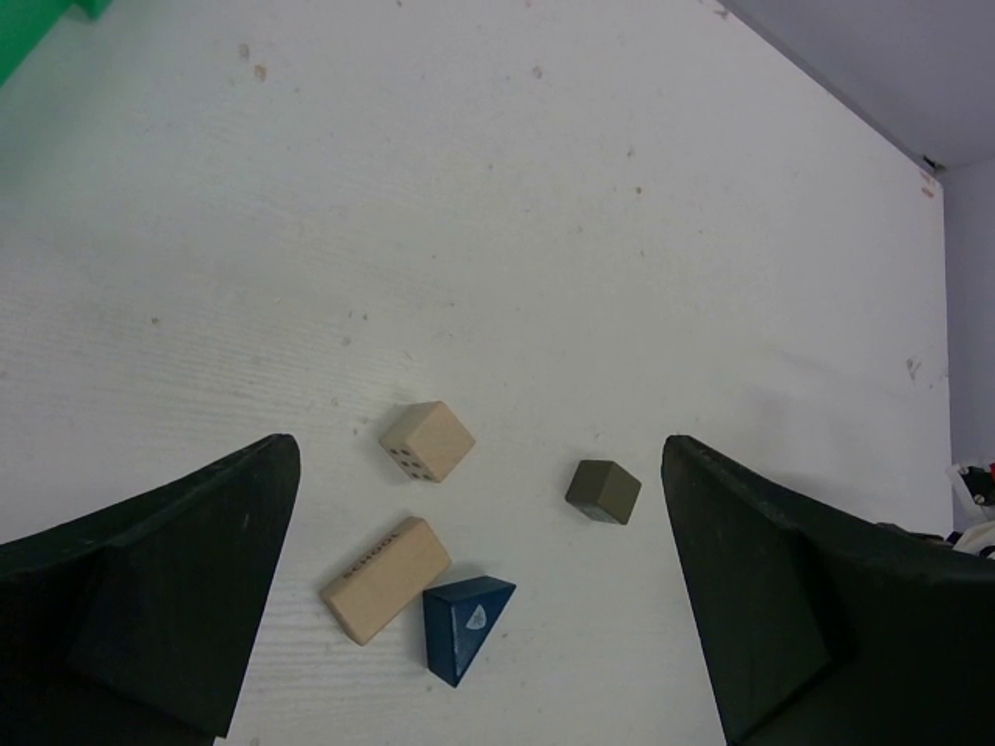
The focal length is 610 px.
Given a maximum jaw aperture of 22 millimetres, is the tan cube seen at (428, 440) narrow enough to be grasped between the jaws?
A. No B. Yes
A. No
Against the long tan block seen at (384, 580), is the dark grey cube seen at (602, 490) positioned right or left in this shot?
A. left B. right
B. right
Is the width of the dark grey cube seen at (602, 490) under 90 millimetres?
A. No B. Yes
B. Yes
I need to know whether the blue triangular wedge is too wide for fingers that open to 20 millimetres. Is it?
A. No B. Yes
B. Yes
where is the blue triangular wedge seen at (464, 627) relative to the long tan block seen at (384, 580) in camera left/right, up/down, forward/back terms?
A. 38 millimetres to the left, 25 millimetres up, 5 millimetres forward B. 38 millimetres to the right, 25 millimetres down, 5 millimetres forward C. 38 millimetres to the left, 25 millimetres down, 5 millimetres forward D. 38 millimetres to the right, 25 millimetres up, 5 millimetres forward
B. 38 millimetres to the right, 25 millimetres down, 5 millimetres forward
